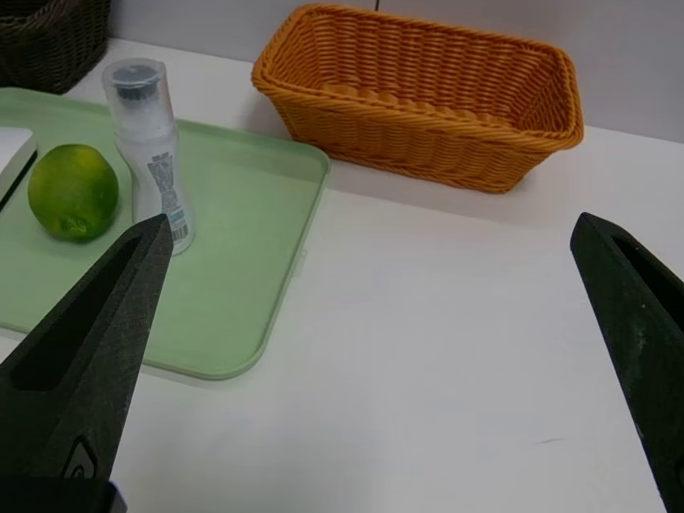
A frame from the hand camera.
Question: If a short strip of tape had to go all the way around its width, which is it more likely to reach around, the green fruit seen at (74,184) or the orange basket seen at (365,70)? Answer in JSON.
Answer: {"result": "the green fruit"}

Question: Scrolling through this picture from its upper end, which of the green fruit seen at (74,184) or the slim white bottle seen at (135,77) do you come across first? Answer in JSON.
Answer: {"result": "the slim white bottle"}

Question: Is it a mistake to try to cover the orange basket seen at (365,70) with a cloth cut exactly to the outline of the green fruit seen at (74,184)? Answer in JSON.
Answer: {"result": "yes"}

Question: Suppose the slim white bottle seen at (135,77) gets nudged to the left in the picture; would it end up more centred? Answer in JSON.
Answer: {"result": "no"}

